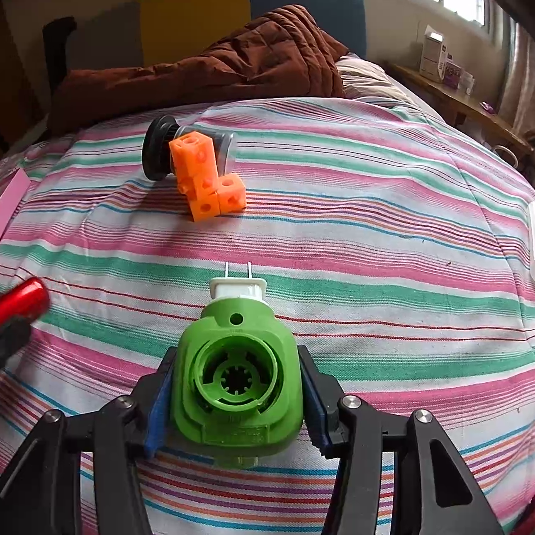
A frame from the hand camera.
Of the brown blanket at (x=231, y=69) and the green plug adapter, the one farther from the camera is the brown blanket.
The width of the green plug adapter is 0.047 metres.
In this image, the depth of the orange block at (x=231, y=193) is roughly 0.165 metres.
